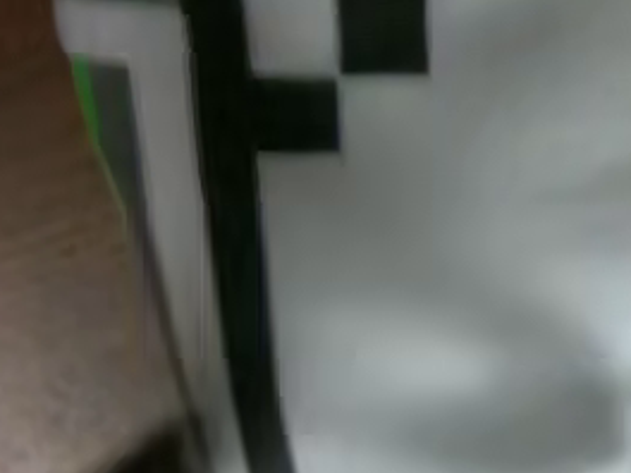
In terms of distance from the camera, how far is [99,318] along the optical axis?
14.4 cm

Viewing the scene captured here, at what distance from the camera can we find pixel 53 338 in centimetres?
14.5

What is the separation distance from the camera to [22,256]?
13.8 centimetres

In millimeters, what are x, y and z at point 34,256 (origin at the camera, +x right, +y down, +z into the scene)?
(-46, 3, 138)

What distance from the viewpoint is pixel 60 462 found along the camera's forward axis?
0.517 feet

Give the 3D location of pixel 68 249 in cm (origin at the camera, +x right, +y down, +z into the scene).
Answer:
(-4.1, 0.2, 13.8)

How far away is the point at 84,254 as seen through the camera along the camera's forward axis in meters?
0.139

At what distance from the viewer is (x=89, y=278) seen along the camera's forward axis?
14.0cm

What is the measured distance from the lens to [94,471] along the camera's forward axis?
0.522ft

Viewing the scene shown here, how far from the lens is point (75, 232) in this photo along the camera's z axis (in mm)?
137

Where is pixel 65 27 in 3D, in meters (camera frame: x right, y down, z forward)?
(-0.036, -0.031, 0.119)

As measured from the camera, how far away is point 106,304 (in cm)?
14.3
